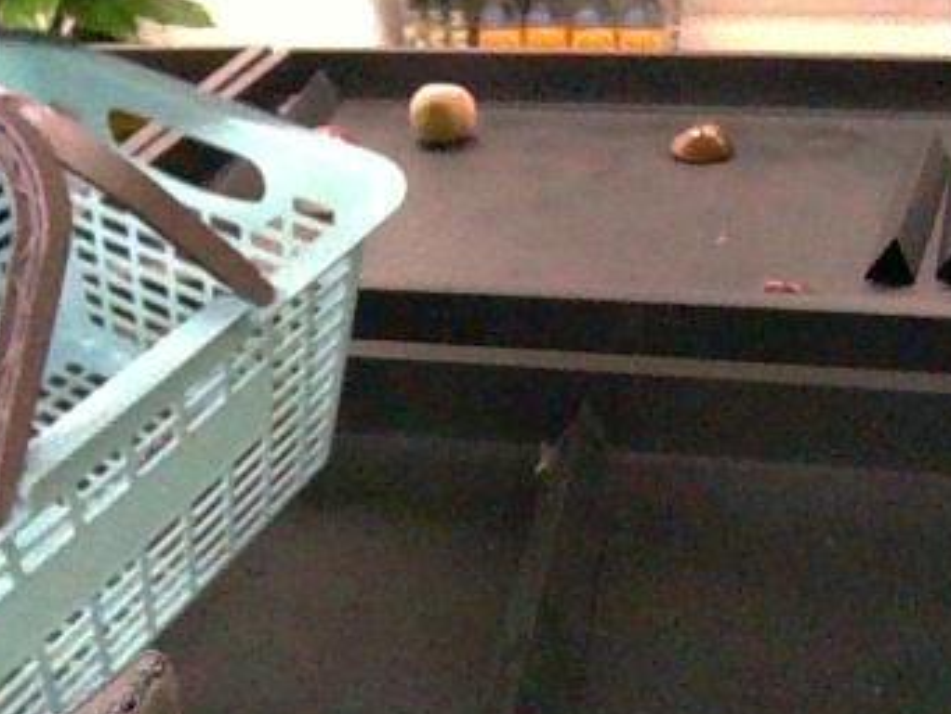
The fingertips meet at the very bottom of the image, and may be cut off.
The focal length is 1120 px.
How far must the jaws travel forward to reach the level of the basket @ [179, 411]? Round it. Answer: 30 cm.
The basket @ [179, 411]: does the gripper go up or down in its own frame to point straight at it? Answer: Move down.
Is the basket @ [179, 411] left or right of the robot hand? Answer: Going by the photo, left.
